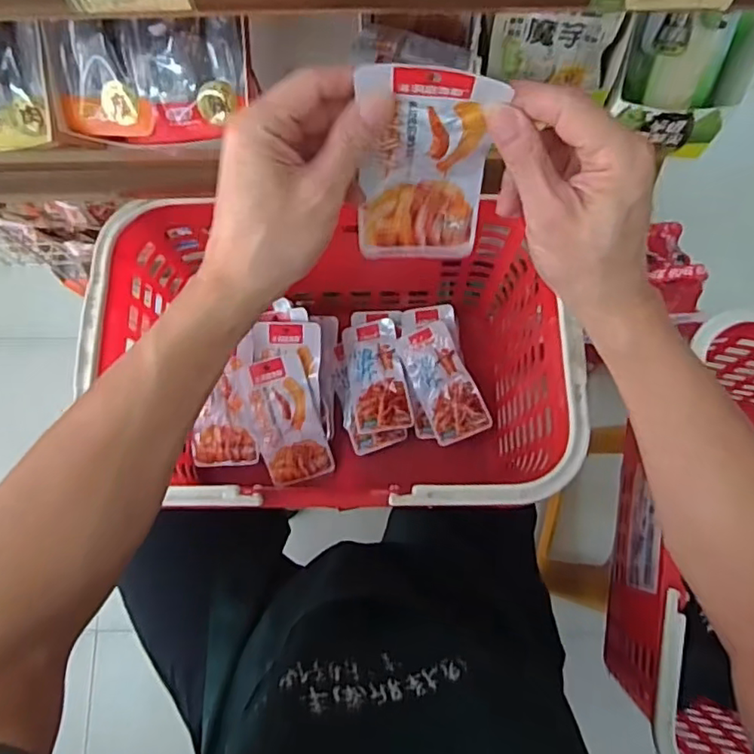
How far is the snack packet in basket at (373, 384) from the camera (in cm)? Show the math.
Opposite edges: (366, 322), (386, 432)
Physical size ~ 14.0 cm
Size in the image = sqrt((386 - 366)**2 + (432 - 322)**2) = 112 px
Focal length ~ 590 px
Distance from the camera = focal length * physical size / size in the image = 590 * 14.0 / 112 = 73.8 cm
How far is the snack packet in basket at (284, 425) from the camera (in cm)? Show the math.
Opposite edges: (265, 359), (306, 481)
Physical size ~ 15.2 cm
Size in the image = sqrt((306 - 265)**2 + (481 - 359)**2) = 129 px
Distance from the camera = focal length * physical size / size in the image = 590 * 15.2 / 129 = 69.5 cm
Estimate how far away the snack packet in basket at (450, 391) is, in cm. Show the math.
Opposite edges: (417, 328), (468, 438)
Physical size ~ 14.8 cm
Size in the image = sqrt((468 - 417)**2 + (438 - 328)**2) = 121 px
Distance from the camera = focal length * physical size / size in the image = 590 * 14.8 / 121 = 72.2 cm
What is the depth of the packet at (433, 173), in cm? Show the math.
Opposite edges: (432, 66), (432, 258)
Physical size ~ 11.5 cm
Size in the image = 258 - 66 = 192 px
Distance from the camera = focal length * physical size / size in the image = 590 * 11.5 / 192 = 35.3 cm
